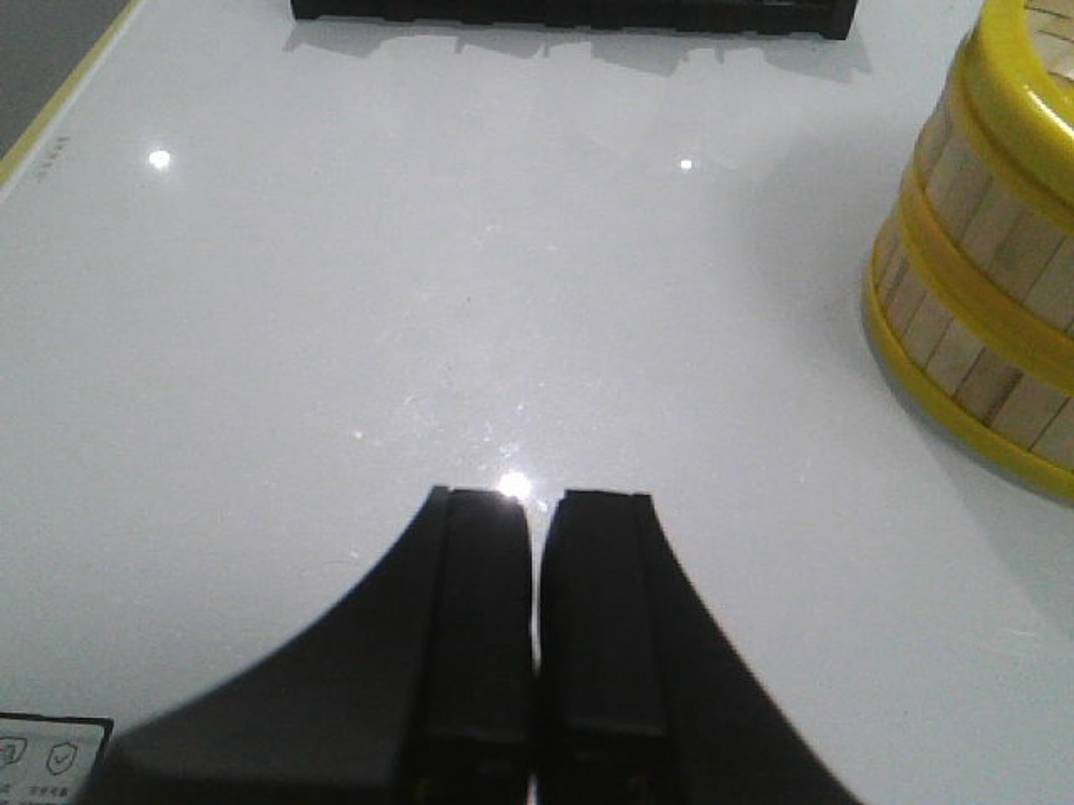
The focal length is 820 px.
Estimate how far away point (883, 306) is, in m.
0.40
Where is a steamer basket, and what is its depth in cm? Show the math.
Location: (970, 275)
Edges: (969, 34), (969, 443)
Span in pixels = 443 − 34 = 409 px
Physical span ≈ 16.9 cm
Distance = focal length × physical span / span in pixels = 820 × 16.9 / 409 = 33.9 cm
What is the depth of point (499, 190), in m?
0.48
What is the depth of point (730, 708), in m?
0.08
